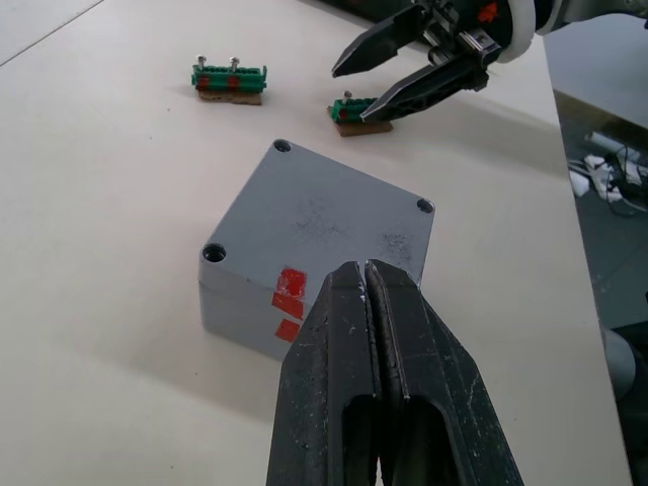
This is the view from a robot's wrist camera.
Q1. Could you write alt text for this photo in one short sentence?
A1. A black gripper reaches toward a grey box with red tape on a pale table, with two green parts and another gripper beyond it.

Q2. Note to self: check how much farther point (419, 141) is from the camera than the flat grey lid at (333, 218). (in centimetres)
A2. 13.4 cm.

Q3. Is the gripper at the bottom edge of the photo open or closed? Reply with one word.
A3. Closed

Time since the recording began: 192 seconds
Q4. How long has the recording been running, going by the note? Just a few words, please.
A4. 192 seconds

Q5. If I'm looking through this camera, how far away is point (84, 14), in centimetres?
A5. 29.2 cm.

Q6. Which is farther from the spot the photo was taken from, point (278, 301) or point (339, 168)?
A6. Point (339, 168).

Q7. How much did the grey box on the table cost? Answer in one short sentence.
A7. The photo doesn't show what the grey box cost, so I can't tell.

